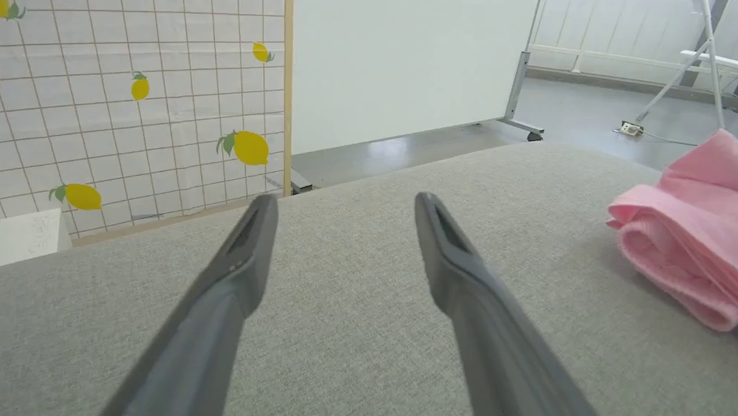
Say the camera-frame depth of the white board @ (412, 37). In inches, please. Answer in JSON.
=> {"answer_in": 44.9}
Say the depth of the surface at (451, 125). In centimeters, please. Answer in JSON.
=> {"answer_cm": 147.1}
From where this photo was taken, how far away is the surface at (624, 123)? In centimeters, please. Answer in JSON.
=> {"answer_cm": 193.7}
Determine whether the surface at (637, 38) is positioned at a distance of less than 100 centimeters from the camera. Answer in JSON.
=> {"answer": false}
